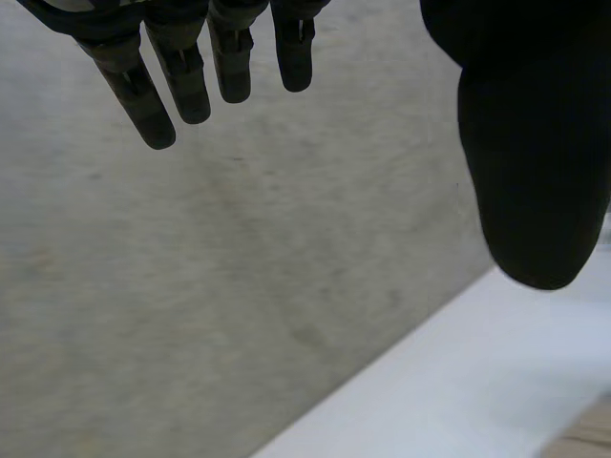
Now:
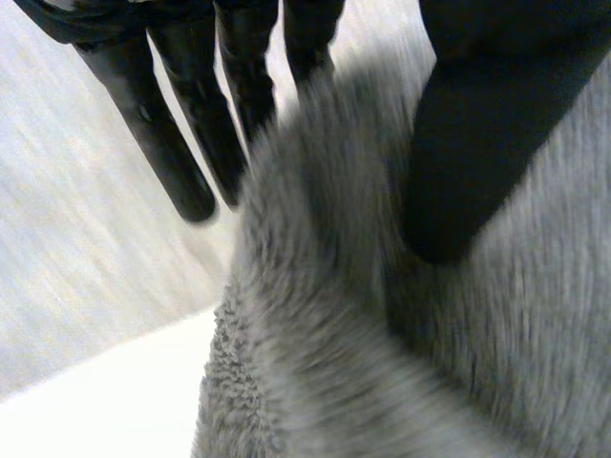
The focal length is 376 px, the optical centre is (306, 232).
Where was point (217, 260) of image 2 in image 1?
[328, 345]
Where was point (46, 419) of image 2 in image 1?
out of view
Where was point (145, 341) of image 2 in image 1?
[282, 440]
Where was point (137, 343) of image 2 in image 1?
[276, 443]
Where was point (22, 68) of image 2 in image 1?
[142, 222]
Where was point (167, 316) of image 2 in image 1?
[296, 410]
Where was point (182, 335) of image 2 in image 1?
[316, 429]
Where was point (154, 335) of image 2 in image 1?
[288, 433]
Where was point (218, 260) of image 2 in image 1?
[329, 346]
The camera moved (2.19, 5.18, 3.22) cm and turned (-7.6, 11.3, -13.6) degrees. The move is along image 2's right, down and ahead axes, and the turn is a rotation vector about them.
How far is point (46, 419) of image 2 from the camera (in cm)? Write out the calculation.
Same point in image 1: out of view, so can't triangulate
Depth ≈ 39.4 cm
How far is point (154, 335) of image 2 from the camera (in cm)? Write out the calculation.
Same point in image 1: (288, 433)
Lens distortion: small
Without the rotation = (288, 433) rotated by (7.6, -11.3, 13.6) degrees = (175, 362)
Parallax in y = 362 − 335 = 27 px
Pixels from centre = 362 − 232 = 130 px
Depth = (focal length × move down − pixels from centre × move ahead) / parallax = (376 × 5.18 − 130 × 3.22) / 27 = (1947.68 − 418.6) / 27 = 1529.08 / 27 = 56.6 cm
